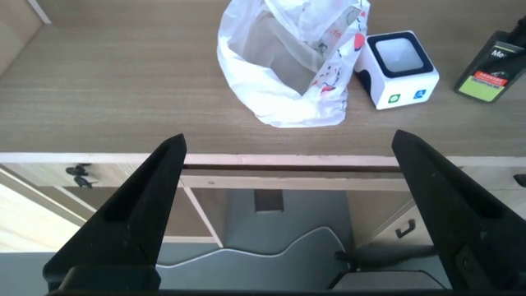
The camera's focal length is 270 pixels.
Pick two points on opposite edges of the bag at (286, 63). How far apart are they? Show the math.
Physical size ≈ 21.2 cm
Edges: (219, 63), (354, 63)
Size in pixels = 354 - 219 = 135 px
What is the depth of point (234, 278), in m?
0.969
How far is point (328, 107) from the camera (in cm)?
40.3
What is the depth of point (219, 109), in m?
0.441
